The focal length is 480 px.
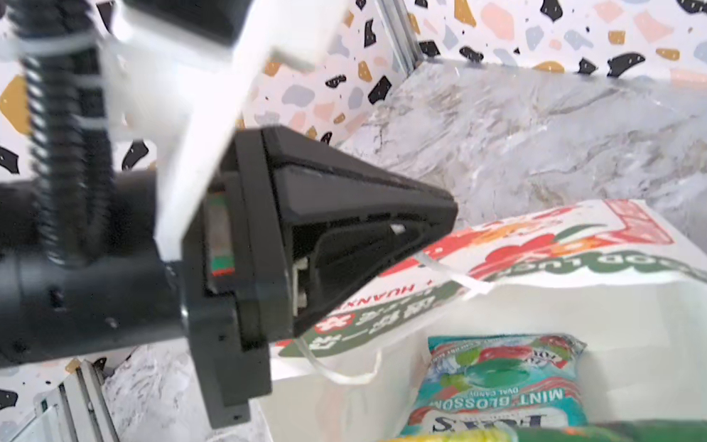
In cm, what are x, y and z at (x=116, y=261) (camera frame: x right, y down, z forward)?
(-7.0, 1.1, 13.9)

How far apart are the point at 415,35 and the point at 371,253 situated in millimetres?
762

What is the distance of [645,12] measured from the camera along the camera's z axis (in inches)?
22.03

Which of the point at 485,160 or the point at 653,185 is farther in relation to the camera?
the point at 485,160

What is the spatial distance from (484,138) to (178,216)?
0.57 meters

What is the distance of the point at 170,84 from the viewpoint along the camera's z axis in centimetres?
11.8

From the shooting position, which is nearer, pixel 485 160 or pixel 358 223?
pixel 358 223

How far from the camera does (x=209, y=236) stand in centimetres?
13.5

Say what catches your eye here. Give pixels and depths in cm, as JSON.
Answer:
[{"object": "teal packet", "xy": [497, 385], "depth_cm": 29.5}]

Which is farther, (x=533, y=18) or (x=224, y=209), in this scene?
(x=533, y=18)

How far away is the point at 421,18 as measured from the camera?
2.727ft

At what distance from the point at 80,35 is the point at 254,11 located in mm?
40

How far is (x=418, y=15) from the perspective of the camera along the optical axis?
83.4cm

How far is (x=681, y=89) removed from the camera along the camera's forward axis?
1.815 ft

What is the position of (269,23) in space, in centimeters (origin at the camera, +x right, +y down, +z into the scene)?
(-1.8, -4.0, 10.3)

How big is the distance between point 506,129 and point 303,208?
0.55m

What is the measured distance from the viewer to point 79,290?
137mm

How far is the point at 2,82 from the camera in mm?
563
